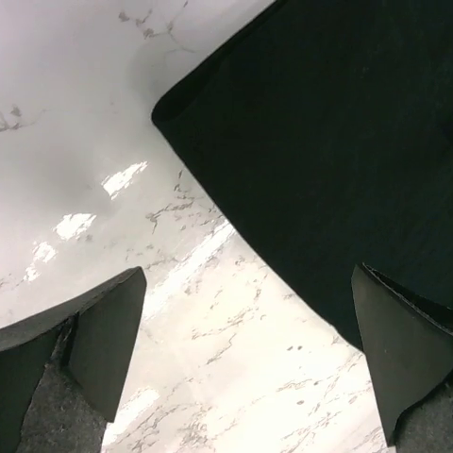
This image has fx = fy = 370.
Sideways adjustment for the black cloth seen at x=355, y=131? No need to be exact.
right by 6 cm
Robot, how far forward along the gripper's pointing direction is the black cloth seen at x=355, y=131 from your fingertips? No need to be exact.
10 cm
